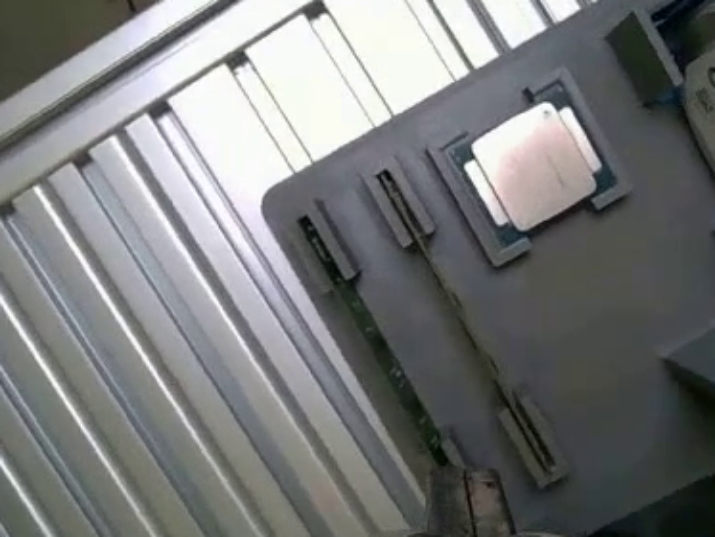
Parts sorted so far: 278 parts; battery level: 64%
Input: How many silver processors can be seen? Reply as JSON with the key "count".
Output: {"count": 1}
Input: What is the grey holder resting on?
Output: The grey holder is resting on a ridged silver surface.
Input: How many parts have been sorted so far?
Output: So far, 278 parts have been sorted.
Input: Please tell me the depth of the silver processor located at (531, 165) as seen from the camera. Tell me briefly.
Output: About 11.7 inches.
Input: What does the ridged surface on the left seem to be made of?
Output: It seems to be made of shiny silver metal, such as aluminium.
